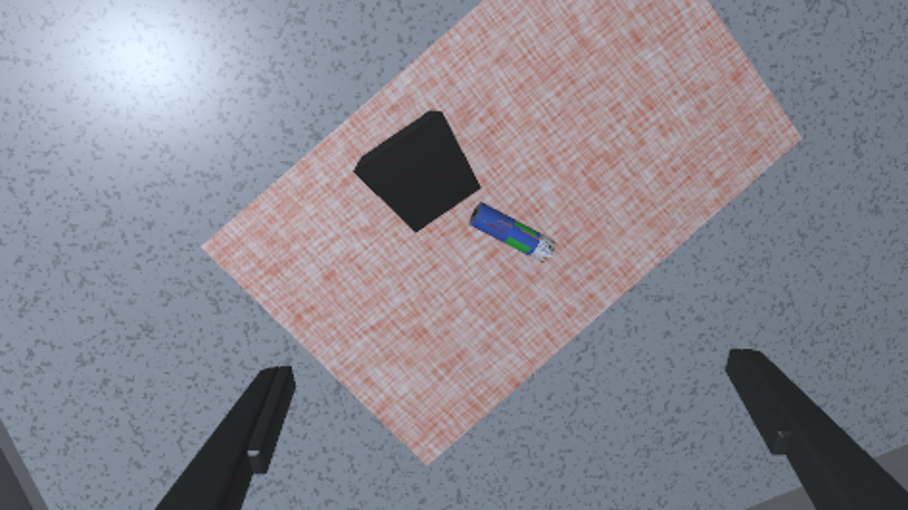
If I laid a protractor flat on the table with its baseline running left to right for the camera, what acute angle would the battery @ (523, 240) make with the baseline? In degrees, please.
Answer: 29
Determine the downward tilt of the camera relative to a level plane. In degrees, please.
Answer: 74
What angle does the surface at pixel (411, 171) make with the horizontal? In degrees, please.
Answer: 55
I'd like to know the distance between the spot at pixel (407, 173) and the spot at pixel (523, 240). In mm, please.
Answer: 122
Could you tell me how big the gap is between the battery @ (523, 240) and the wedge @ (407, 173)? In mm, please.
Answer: 9
